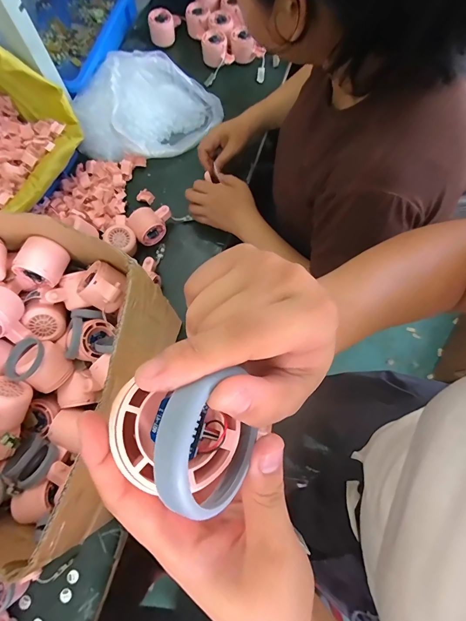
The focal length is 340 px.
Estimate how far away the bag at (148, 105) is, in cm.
71.0
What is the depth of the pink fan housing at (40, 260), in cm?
46.2
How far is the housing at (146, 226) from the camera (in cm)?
66.3
